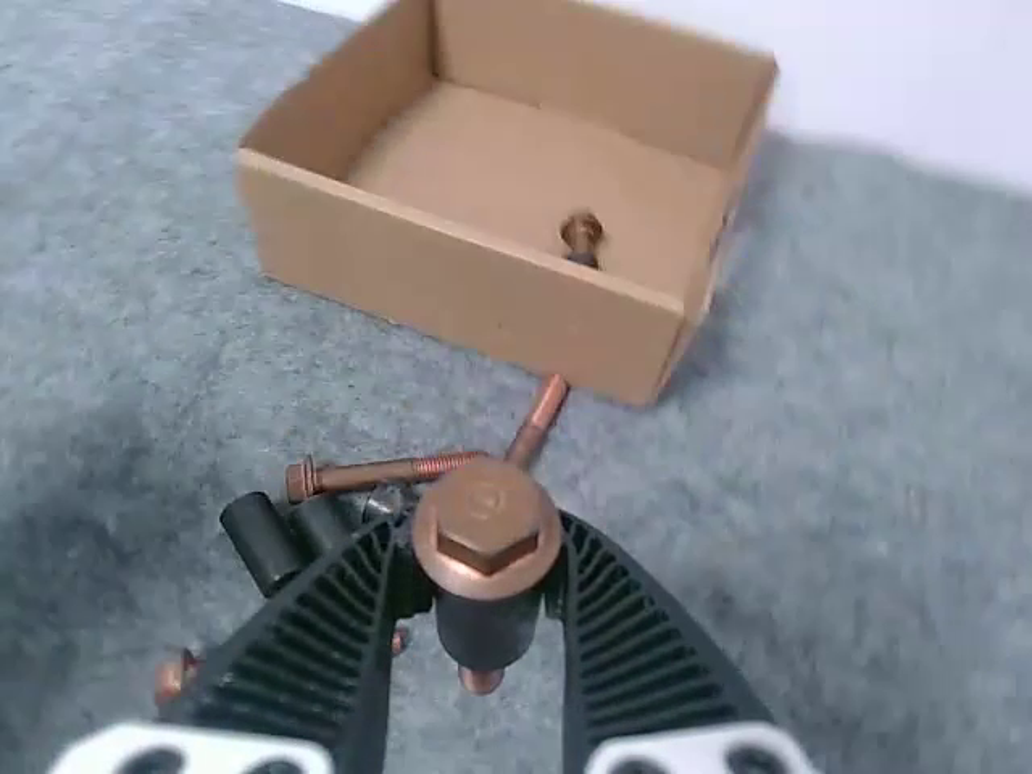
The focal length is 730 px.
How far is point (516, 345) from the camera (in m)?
0.304
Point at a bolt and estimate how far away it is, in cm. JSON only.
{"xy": [307, 479], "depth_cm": 26.1}
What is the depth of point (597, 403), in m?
0.308
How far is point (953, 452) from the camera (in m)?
0.310
